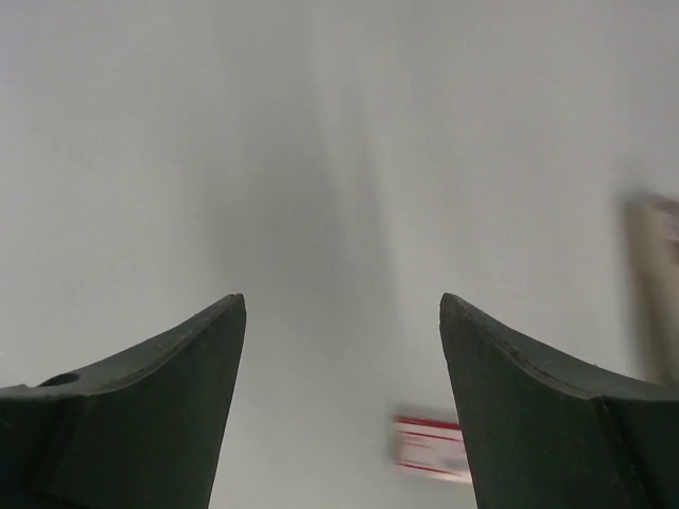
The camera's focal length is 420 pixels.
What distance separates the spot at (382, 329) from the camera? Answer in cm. Around 31.8 centimeters.
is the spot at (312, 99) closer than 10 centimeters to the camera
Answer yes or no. No.
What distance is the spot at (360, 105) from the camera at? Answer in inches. The spot at (360, 105) sits about 12.6 inches away.
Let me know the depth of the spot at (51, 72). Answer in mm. 374 millimeters from the camera.
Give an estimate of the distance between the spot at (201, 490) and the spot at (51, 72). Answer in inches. I get 16.2 inches.
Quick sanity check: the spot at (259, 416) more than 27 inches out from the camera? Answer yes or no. No.
